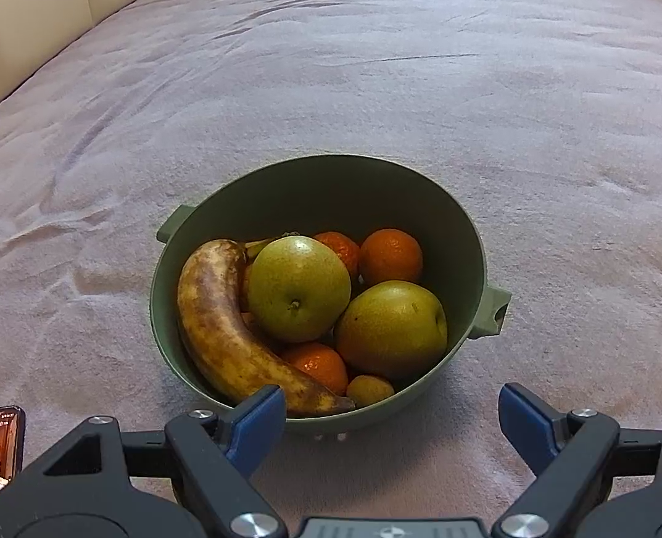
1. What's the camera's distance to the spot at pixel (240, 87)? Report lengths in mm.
589 mm.
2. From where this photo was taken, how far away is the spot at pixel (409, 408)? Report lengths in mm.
260 mm.
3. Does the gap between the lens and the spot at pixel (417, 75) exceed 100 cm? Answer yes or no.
No.
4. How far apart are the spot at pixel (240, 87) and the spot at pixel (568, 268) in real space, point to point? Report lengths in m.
0.48 m.
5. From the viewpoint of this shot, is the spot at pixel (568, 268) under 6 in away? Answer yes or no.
No.
